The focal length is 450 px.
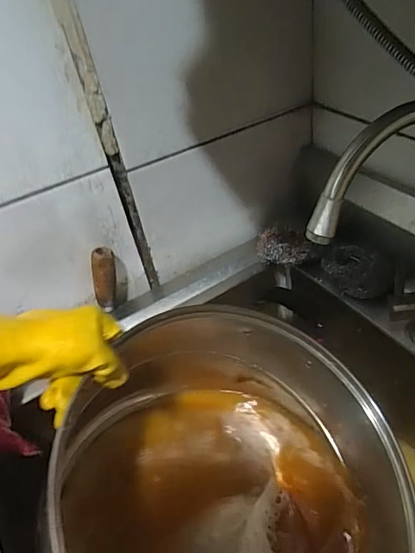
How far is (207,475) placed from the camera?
635 mm

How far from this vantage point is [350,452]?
62.1cm

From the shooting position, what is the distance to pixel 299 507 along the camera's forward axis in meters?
0.583

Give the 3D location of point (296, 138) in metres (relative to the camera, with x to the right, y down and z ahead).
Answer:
(0.151, -0.231, 0.738)

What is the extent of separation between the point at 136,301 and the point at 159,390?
0.460 feet

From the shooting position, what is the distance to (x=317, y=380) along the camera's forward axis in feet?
2.042

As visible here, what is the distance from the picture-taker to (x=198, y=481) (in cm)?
62.9

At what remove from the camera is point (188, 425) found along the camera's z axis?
673 mm

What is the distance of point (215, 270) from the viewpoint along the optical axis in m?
0.735

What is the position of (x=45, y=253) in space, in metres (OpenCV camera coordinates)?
(-0.203, -0.030, 0.604)

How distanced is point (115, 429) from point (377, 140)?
501 mm

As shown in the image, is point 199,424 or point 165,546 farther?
point 199,424

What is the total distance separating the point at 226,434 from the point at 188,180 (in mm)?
381

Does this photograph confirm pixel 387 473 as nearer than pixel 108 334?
No

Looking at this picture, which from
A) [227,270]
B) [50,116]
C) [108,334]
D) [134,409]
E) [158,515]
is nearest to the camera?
[108,334]

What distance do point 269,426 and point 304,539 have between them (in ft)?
0.513

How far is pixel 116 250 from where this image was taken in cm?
67.3

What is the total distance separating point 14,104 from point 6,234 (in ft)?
0.501

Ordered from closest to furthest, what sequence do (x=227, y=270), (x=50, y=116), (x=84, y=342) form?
(x=84, y=342) < (x=50, y=116) < (x=227, y=270)

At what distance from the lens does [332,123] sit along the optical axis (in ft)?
2.319

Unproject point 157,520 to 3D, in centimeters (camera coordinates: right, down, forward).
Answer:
(-6.1, 31.2, 58.8)

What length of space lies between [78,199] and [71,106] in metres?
0.117

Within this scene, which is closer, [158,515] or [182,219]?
[158,515]
